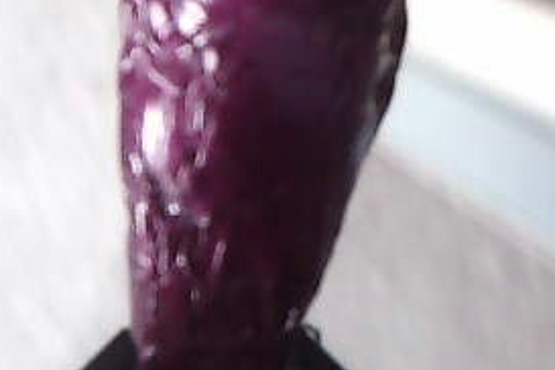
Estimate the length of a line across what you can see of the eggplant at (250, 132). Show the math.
Real size ≈ 2.9 cm
Edges: (121, 128), (373, 136)
Apparent size = √((373 - 121)² + (136 - 128)²) = 252 px
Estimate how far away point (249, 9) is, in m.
0.095
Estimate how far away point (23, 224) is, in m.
0.459
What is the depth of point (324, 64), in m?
0.097
